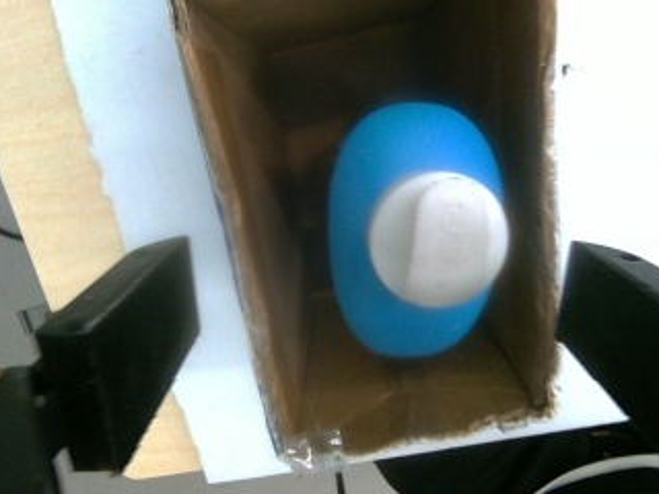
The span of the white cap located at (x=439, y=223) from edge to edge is 32 millimeters.
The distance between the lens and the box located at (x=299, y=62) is 267 millimeters.
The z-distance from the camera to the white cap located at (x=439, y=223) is 98 millimeters.
